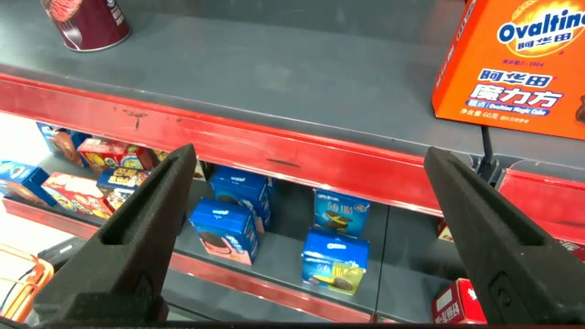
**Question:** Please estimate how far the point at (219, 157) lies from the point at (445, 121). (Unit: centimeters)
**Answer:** 17.2

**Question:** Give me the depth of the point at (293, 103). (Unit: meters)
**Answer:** 0.231

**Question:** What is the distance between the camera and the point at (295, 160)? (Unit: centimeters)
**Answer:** 22.2

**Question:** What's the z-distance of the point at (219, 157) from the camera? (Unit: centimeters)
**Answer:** 24.5

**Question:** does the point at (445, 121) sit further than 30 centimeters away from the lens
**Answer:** no

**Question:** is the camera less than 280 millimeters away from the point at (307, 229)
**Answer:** no

